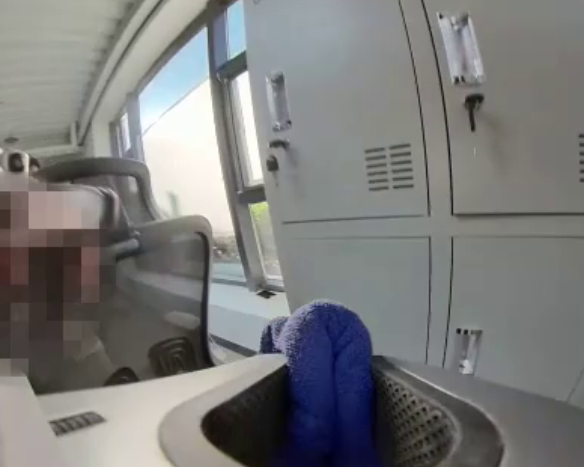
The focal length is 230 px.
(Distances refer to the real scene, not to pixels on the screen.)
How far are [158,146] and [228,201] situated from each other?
1392 mm

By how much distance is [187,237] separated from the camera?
501mm

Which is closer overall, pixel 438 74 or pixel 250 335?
pixel 438 74

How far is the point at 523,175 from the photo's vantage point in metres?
0.188

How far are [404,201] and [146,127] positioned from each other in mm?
3041

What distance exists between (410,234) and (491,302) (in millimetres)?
161

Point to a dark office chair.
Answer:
[166, 270]

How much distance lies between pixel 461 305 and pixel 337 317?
11.73 inches

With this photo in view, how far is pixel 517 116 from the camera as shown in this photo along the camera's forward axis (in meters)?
0.177

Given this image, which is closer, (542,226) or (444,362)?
(542,226)

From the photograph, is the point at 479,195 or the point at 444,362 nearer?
the point at 479,195

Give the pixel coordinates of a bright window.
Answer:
(196, 95)

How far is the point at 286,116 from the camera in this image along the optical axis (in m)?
0.373

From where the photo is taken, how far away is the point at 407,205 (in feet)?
0.953

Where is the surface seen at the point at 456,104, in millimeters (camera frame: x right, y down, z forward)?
(197, -168, 219)

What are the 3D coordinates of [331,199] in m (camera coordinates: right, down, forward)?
(0.063, -0.055, 0.361)

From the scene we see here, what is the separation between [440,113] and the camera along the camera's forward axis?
235mm

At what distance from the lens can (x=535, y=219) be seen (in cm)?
18.7

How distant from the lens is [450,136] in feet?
0.765

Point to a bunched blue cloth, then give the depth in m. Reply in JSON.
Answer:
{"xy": [325, 377], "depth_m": 0.079}
